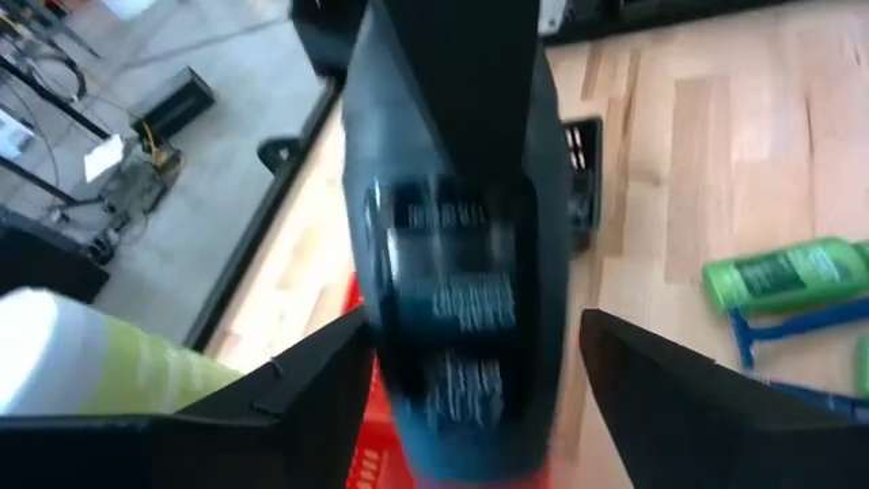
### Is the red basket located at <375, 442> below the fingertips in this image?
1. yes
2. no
1. yes

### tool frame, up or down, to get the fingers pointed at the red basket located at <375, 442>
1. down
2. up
1. down

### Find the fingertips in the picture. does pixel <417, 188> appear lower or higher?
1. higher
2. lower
1. higher

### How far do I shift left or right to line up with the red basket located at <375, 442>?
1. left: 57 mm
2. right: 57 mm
1. left: 57 mm

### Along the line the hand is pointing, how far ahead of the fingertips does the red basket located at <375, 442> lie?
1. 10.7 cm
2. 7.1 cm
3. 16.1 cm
3. 16.1 cm

